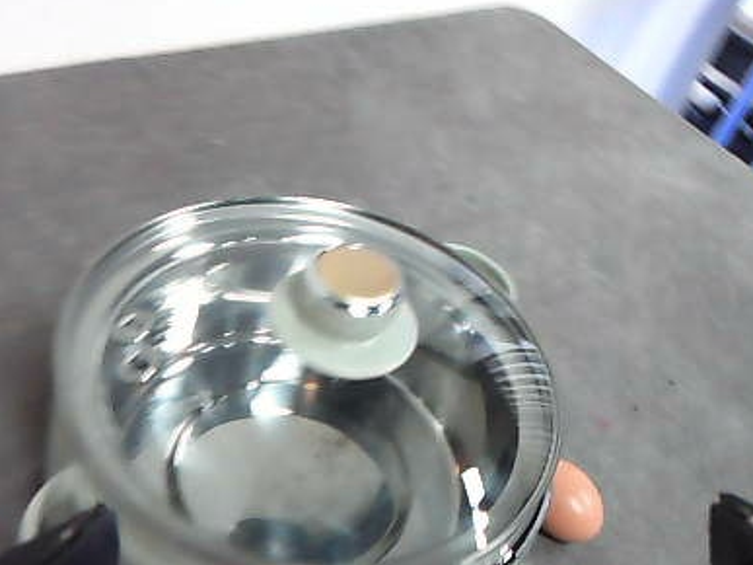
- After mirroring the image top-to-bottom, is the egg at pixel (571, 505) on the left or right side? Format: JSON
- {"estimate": "right"}
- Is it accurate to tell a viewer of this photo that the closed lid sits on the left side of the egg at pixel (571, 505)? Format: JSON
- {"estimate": "yes"}
